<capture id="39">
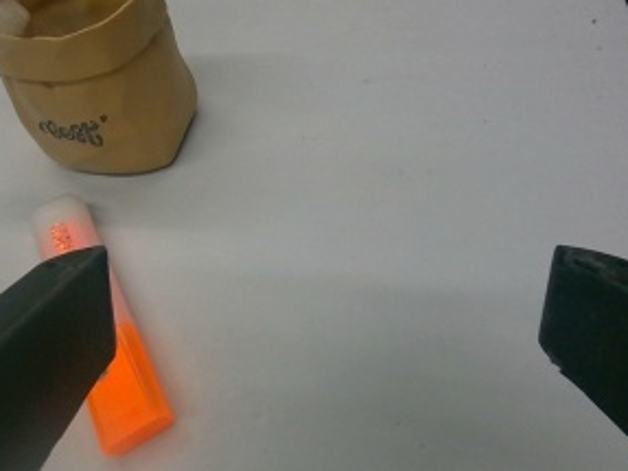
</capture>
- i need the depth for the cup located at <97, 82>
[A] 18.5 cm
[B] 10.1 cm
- A
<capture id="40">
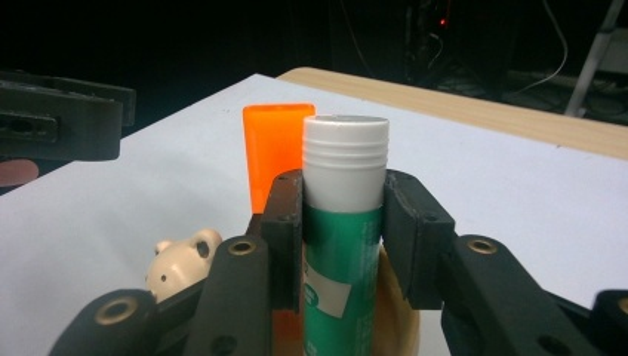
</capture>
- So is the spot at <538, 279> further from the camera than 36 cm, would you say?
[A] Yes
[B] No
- B
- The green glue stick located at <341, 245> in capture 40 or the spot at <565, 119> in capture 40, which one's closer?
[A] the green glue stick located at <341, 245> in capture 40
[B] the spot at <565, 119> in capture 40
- A
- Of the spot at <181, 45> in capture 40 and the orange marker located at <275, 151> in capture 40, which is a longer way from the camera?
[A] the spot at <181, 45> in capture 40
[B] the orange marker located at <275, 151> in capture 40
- A
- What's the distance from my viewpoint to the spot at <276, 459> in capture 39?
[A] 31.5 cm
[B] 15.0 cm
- B
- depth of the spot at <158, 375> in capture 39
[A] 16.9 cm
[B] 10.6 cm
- A
